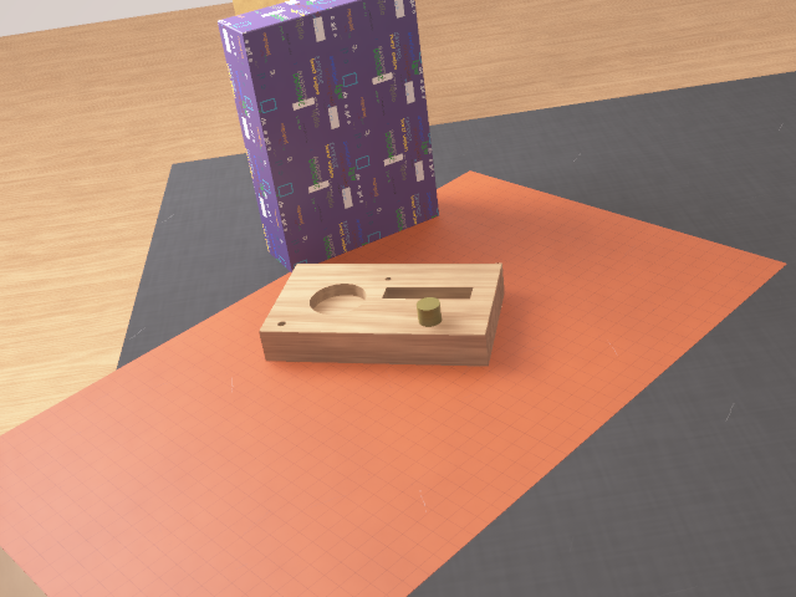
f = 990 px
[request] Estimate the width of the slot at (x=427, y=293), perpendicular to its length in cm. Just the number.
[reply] 1.6
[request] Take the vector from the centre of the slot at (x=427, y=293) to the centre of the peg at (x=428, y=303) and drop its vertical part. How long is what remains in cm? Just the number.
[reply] 3.7
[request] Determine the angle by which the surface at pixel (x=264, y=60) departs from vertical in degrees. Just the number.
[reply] 0
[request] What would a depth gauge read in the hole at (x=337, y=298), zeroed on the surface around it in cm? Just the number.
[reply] 1.0
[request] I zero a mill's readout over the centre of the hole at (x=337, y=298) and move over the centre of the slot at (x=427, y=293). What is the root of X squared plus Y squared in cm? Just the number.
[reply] 6.7
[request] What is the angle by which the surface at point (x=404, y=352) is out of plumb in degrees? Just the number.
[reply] 0
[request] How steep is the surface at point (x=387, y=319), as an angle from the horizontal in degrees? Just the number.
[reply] 0
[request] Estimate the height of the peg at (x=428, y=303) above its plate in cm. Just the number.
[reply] 1.4
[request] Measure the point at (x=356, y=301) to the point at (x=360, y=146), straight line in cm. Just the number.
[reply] 14.3
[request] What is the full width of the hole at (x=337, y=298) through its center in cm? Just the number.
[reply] 4.3
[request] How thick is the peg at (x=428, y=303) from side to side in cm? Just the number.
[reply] 1.7
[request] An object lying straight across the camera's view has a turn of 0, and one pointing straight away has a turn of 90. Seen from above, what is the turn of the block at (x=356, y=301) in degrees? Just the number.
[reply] 12
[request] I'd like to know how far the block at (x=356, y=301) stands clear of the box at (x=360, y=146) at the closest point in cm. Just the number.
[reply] 3.2
